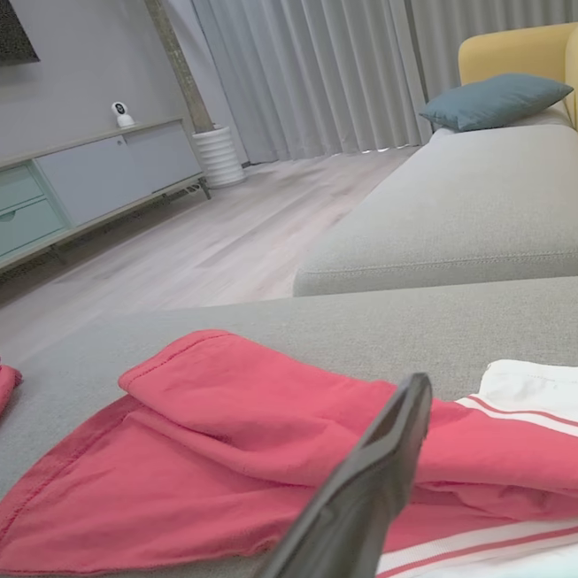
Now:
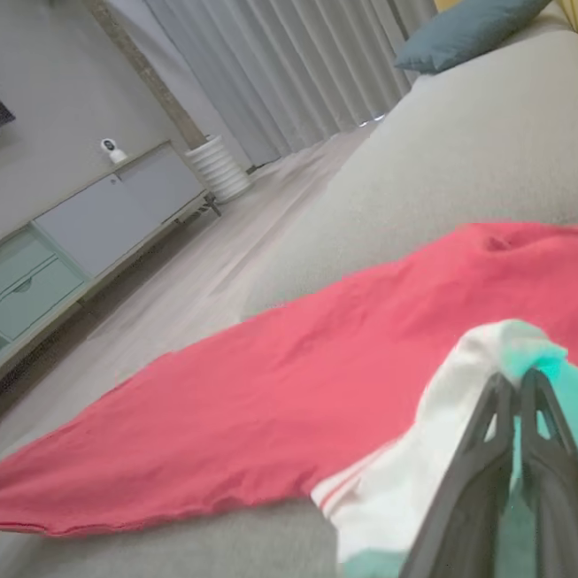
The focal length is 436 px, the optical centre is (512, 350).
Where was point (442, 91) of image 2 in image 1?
[463, 148]
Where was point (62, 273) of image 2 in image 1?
[46, 214]
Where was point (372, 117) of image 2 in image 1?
[376, 147]
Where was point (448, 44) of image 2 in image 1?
[472, 112]
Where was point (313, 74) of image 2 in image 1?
[331, 98]
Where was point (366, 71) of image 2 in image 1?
[381, 107]
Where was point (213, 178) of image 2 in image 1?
[212, 163]
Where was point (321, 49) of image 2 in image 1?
[345, 78]
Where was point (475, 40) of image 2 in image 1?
[495, 114]
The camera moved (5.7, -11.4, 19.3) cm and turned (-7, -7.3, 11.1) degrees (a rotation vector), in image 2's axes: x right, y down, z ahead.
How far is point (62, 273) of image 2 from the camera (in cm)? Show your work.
Same point in image 1: (46, 214)
Lens distortion: too large to triangulate
Estimated depth ≈ 185.3 cm
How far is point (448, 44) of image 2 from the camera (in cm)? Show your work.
Same point in image 1: (472, 112)
Lens distortion: small
Corrected for the turn = (472, 112) rotated by (7, 7.3, -11.1) degrees = (473, 49)
Shift in x = 473 - 448 = 25 px
Pixels from centre = 473 - 512 = -39 px
Depth = (focal length × move right - pixels from centre × move ahead) / shift = (436 × 5.7 - (-39) × 19.3) / 25 = (2485.2 - (-752.7)) / 25 = 3237.9 / 25 = 129.5 cm
